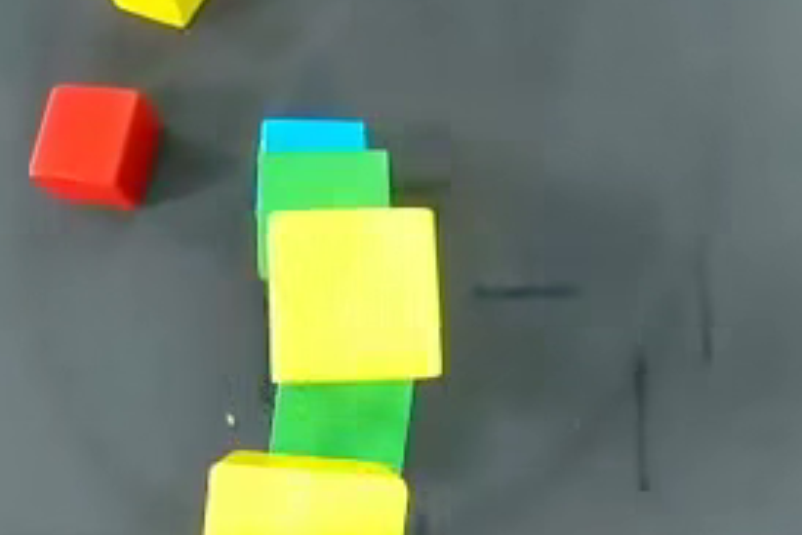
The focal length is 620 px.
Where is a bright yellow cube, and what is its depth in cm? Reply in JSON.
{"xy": [352, 293], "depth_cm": 10.6}
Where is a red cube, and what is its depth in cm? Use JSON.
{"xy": [95, 156], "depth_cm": 16.6}
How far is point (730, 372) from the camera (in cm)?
19.5
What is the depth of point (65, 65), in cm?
19.5
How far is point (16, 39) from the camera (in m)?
0.19
